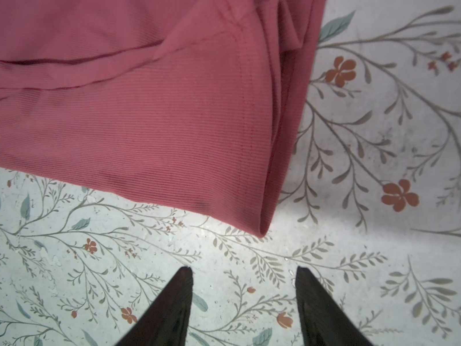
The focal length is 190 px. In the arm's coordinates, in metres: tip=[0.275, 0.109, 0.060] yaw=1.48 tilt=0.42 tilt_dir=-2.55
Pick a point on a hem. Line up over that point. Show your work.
Hem: pixel (254, 150)
Where the gripper would land: (257, 240)
Gap right in the image ≈ -0.001 m
Gap up in the image ≈ 0.057 m
Image right, in the arm's axes = (cos(yaw), sin(yaw)) = (cos(1.48), sin(1.48)) = (0.091, 0.996)
Image up, in the arm's axes = (-sin(yaw), cos(yaw)) = (-0.996, 0.091)
Move = gap right × image right + gap up × image up = -0.001 × (0.091, 0.996) + 0.057 × (-0.996, 0.091) = (-0.057, 0.004) m
Target = tip + move = (0.275, 0.109) + (-0.057, 0.004) = (0.218, 0.113) m
Distance to move = √((-0.057)² + 0.004²) = 0.057 m
Lined up to begin with (within 0.02 m)? 0.057 ≥ 0.02, so no
